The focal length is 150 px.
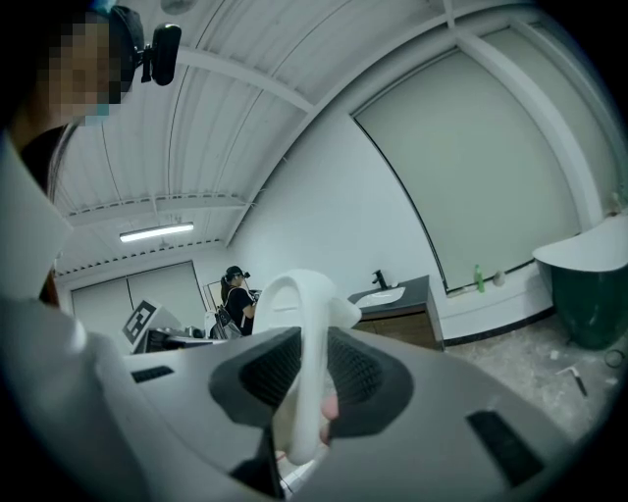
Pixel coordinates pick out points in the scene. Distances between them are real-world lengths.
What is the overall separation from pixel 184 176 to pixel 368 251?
2.397 meters

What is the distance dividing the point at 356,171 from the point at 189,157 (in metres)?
1.890

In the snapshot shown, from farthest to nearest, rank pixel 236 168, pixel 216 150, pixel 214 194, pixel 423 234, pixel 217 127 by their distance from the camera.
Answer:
1. pixel 214 194
2. pixel 236 168
3. pixel 216 150
4. pixel 217 127
5. pixel 423 234

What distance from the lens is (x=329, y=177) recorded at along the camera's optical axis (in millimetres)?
1479

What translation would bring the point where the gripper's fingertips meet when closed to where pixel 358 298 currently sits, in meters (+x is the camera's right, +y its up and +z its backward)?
(0.414, -0.395, -1.206)

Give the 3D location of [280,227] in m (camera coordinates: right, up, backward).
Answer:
(-0.513, 0.333, -2.139)

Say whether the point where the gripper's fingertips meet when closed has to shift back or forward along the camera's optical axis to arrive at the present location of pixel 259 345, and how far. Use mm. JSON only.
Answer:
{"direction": "back", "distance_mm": 36}

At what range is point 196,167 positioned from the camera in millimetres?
1424

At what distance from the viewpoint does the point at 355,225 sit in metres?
1.379

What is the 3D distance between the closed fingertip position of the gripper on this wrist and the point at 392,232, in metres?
1.265

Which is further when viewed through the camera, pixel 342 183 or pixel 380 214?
pixel 342 183

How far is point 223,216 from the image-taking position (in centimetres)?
263.4

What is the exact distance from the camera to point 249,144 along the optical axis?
60.13 inches

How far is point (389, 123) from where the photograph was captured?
1.095m

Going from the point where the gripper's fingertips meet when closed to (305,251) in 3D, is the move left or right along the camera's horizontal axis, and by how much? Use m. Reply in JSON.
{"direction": "left", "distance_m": 0.110}

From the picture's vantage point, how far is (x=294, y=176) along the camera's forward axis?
179.4cm

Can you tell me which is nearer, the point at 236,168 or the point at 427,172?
the point at 427,172

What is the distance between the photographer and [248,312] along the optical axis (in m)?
1.320

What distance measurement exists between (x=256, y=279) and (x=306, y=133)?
8.925 ft

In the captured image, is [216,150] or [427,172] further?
[216,150]

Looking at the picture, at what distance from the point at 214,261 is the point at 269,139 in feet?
9.953

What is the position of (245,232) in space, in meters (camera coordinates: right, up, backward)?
(-1.461, 0.374, -2.957)

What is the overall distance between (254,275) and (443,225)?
3127mm

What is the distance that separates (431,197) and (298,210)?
1.443 metres

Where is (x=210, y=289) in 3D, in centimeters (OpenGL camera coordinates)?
(-241.1, -90.8, -295.3)

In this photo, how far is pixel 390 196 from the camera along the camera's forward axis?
1128 millimetres

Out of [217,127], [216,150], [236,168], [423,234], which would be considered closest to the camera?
[423,234]
